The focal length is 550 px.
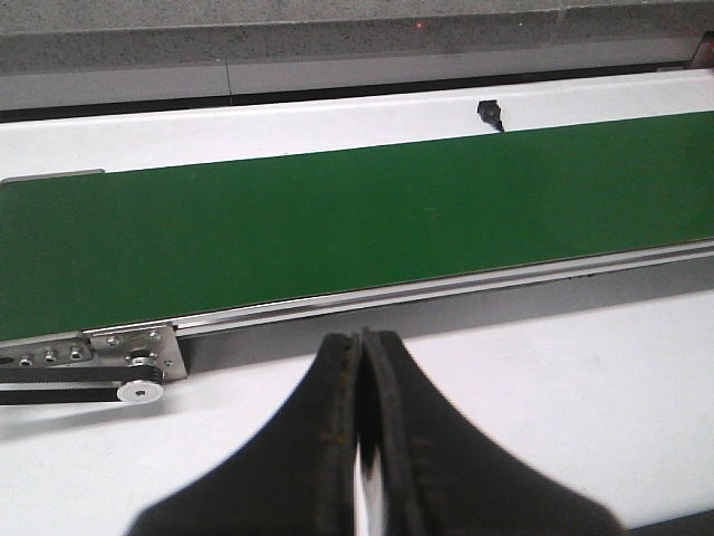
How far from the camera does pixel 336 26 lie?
574 millimetres

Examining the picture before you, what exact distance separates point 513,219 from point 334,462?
14.68 inches

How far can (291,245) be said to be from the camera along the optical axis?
1.293 feet

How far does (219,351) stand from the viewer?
16.20 inches

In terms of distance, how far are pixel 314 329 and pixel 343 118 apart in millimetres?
281

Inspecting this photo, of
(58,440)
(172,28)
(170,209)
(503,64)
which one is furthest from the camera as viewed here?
(503,64)

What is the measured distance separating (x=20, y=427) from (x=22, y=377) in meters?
0.066

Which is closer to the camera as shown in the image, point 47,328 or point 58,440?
point 47,328

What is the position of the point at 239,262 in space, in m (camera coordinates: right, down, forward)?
(-0.083, 0.014, 0.381)

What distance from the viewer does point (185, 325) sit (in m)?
0.354

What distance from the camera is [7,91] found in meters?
0.564

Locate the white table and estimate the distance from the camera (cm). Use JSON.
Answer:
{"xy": [580, 391], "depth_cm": 40.1}

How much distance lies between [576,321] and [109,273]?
35.3 centimetres

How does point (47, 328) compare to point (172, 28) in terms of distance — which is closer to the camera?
point (47, 328)

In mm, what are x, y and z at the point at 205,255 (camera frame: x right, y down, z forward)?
(-107, 8, 384)

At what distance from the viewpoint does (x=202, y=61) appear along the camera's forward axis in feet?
1.890

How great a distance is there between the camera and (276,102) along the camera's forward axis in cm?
63.6

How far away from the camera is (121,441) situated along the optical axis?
363 mm
